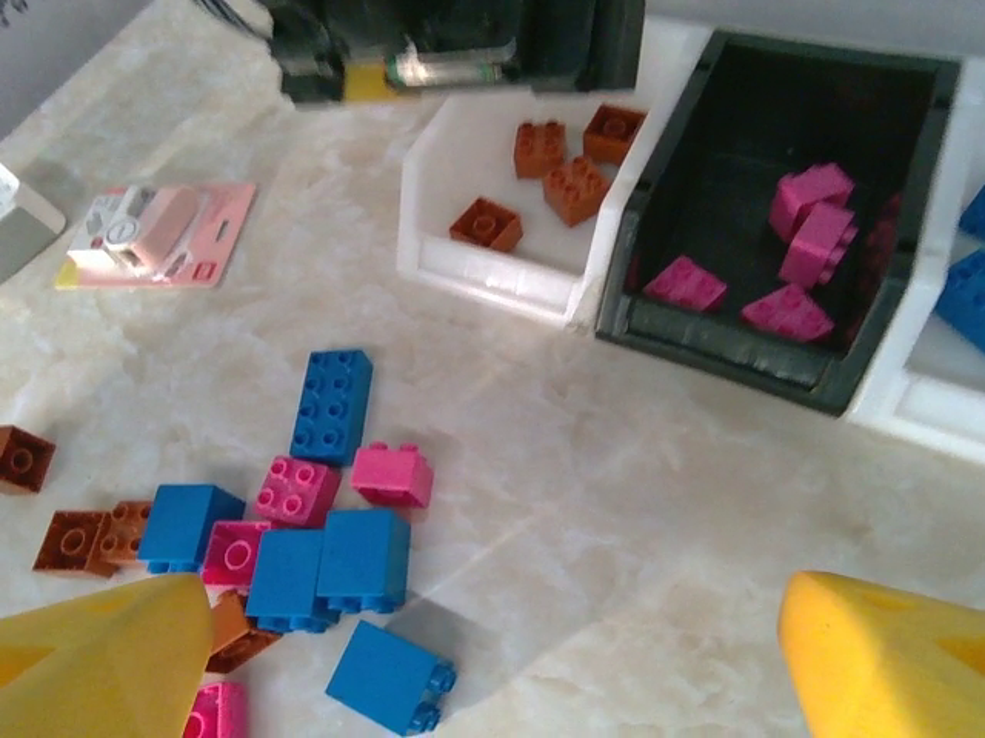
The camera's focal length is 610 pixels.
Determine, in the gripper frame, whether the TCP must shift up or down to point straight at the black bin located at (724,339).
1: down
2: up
1
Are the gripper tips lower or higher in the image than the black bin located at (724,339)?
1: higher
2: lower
2
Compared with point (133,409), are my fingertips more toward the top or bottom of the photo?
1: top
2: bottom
2
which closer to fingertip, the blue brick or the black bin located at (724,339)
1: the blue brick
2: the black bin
1
